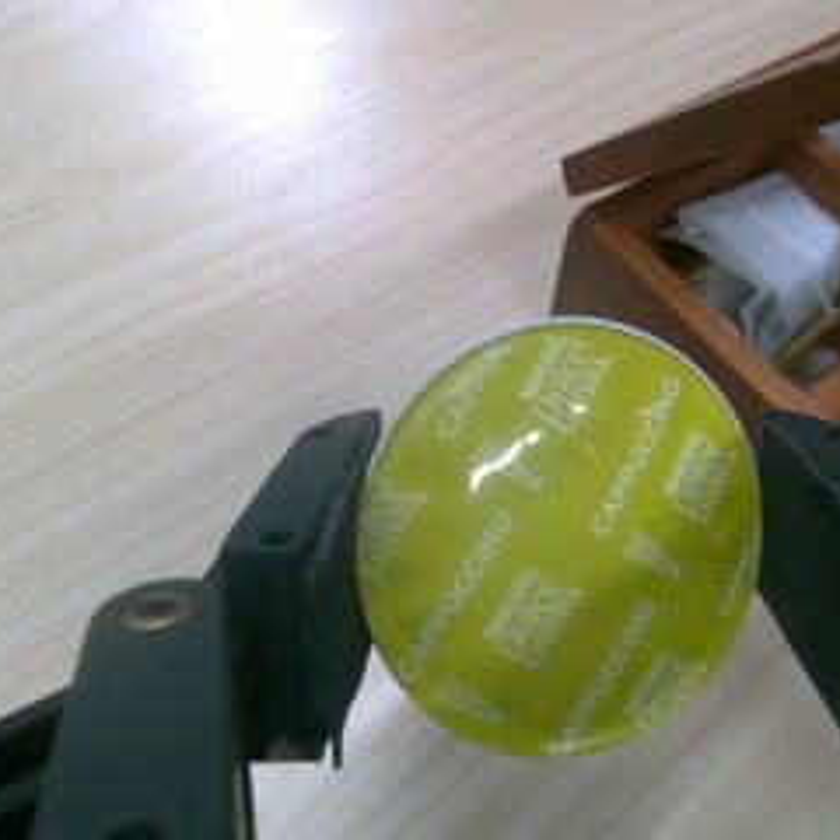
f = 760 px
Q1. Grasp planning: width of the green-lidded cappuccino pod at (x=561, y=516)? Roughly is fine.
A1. about 5 cm

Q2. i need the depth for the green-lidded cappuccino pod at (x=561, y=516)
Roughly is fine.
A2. about 8 cm

